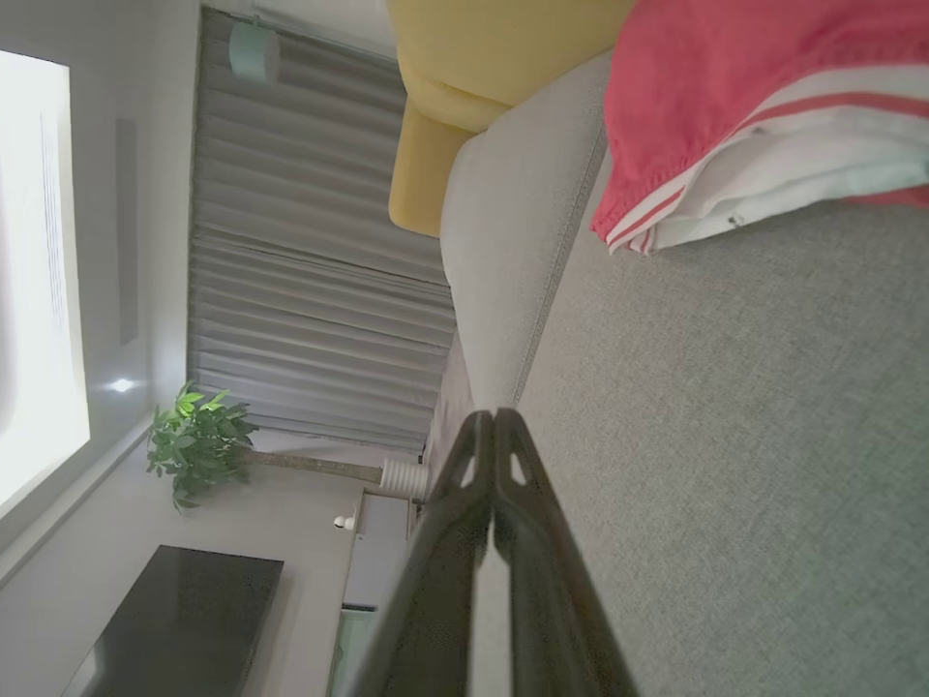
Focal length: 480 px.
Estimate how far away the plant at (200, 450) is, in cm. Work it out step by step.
Physical span ≈ 75.1 cm
Edges: (190, 507), (209, 399)
Span in the image = √((209 − 190)² + (507 − 399)²) = 110 px
Distance from the camera = focal length × physical span ÷ span in the image = 480 × 75.1 ÷ 110 = 327.7 cm
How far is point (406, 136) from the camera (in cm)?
252.8
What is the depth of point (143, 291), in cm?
347.6
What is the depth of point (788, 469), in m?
0.146
